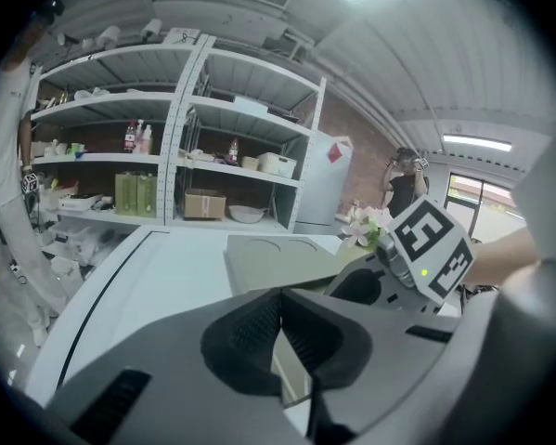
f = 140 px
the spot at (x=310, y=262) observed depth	28 cm
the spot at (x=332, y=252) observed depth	49 cm
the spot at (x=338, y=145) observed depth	117 cm
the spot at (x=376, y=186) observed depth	248 cm
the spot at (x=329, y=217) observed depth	144 cm
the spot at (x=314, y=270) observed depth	25 cm
